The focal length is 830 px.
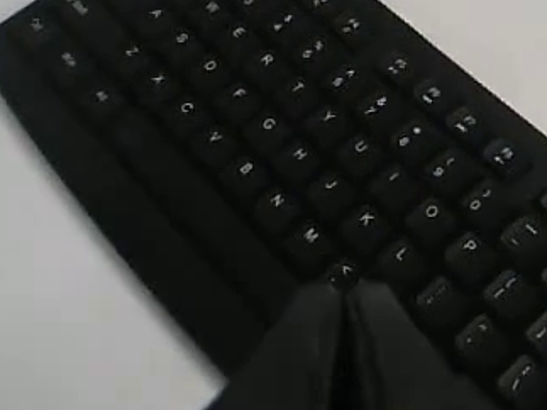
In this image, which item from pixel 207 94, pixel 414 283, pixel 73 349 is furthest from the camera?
pixel 207 94

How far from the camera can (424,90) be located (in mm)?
321

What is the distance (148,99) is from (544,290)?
16.8 cm

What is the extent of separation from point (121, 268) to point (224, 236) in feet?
0.147

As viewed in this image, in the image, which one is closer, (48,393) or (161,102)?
(48,393)

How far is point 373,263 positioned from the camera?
11.59 inches

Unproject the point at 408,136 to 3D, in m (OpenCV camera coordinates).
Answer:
(0.051, -0.026, 0.313)

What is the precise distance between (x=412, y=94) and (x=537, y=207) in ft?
0.213

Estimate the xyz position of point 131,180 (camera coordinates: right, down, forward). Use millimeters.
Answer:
(-54, -10, 324)

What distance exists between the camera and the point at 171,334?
310mm

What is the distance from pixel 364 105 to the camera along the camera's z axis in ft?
1.054

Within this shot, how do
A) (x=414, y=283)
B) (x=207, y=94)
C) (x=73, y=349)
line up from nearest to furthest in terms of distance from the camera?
(x=414, y=283)
(x=73, y=349)
(x=207, y=94)

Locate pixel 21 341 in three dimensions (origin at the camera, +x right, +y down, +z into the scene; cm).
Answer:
(-9.1, 4.9, 31.5)

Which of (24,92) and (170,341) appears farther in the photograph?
(24,92)

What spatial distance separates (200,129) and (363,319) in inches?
9.10

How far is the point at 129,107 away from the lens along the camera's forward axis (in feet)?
1.102

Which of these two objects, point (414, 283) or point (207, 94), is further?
point (207, 94)

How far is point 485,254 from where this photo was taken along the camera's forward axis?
0.292 metres

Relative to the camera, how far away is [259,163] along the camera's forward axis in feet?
1.038

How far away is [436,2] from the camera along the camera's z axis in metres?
0.369

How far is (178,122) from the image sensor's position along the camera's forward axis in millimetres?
329

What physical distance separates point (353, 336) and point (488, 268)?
0.662 feet
